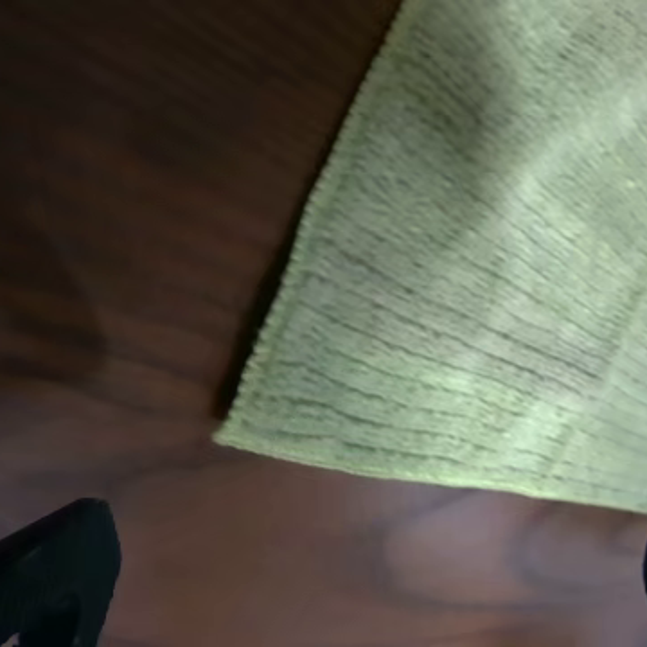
In gripper coordinates, the offset from the fingertips to the cloth seen at (593, 150) is 7 cm to the right, 4 cm up and 12 cm forward.
